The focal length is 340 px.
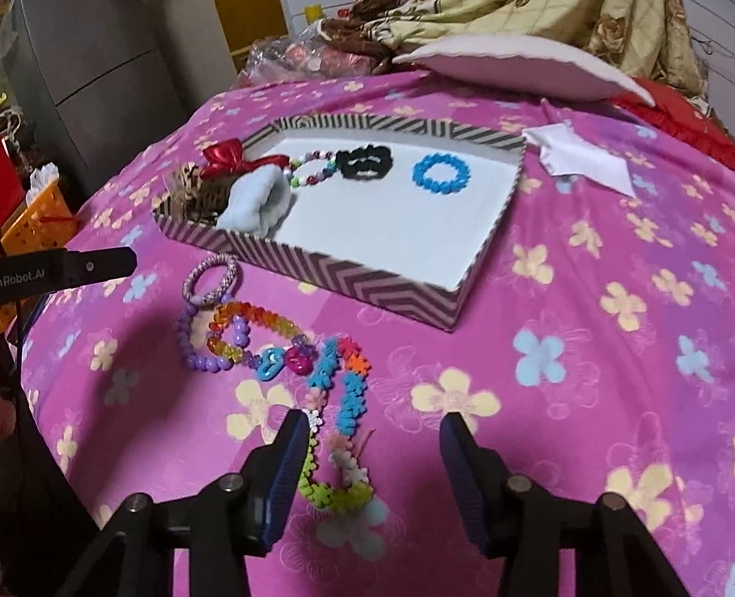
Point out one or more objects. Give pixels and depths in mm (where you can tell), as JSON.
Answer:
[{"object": "white paper", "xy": [584, 160], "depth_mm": 281}, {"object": "white-pink cushion", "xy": [516, 60]}, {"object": "striped tray", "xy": [364, 282], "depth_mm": 193}, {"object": "purple bead bracelet", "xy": [207, 342]}, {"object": "blue ring", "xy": [441, 174]}, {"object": "orange bead bracelet", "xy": [250, 328]}]

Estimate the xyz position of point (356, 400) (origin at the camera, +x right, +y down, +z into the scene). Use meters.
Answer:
(-0.006, 0.052, 0.166)

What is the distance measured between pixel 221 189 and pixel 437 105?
0.346 m

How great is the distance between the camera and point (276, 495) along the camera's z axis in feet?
0.238

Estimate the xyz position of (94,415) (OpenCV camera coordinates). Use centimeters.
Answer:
(-22.1, 8.6, 18.8)

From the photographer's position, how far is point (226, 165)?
337 mm

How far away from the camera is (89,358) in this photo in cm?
22.9

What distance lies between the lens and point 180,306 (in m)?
0.247

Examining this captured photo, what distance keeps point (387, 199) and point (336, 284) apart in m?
0.113

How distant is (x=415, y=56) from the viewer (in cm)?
42.2

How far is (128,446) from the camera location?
0.169 metres

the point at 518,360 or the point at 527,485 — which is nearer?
the point at 527,485

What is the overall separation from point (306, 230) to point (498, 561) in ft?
0.882

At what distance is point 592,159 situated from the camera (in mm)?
281

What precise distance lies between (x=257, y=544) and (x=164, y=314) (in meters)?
0.241

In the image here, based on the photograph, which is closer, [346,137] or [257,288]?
[257,288]

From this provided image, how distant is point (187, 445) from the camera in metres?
0.167

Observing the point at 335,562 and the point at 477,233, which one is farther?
the point at 477,233
